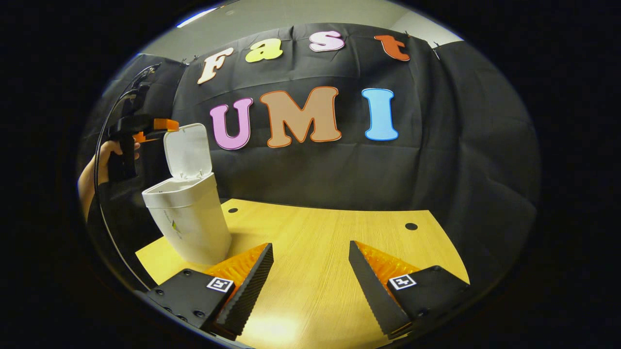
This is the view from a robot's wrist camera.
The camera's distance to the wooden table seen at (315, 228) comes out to 579mm.
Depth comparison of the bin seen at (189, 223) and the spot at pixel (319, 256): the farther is the spot at pixel (319, 256).
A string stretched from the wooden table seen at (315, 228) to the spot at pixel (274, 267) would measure 244mm.
